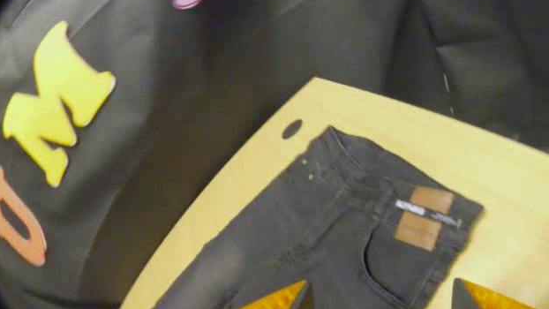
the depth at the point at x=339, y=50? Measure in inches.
roughly 26.2 in
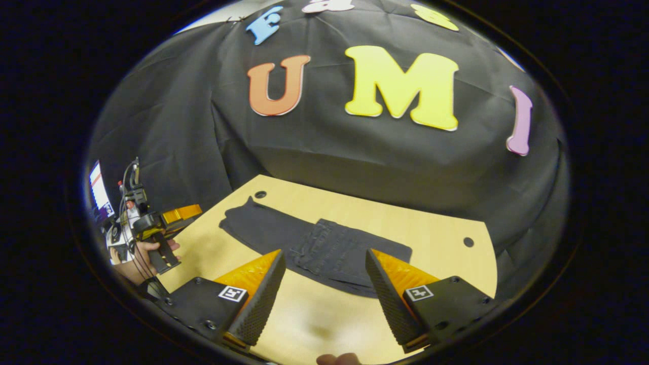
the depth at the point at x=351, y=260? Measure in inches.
roughly 14.0 in
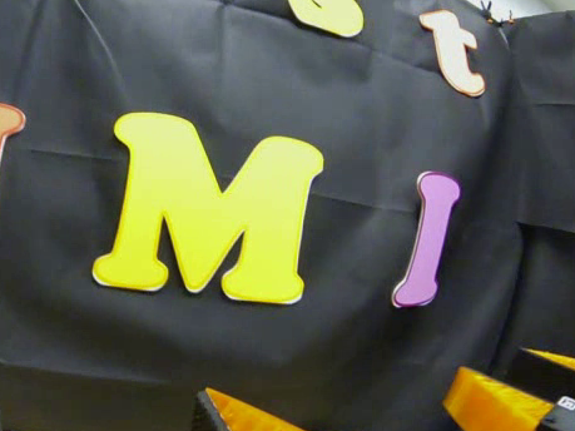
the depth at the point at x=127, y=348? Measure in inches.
roughly 20.0 in
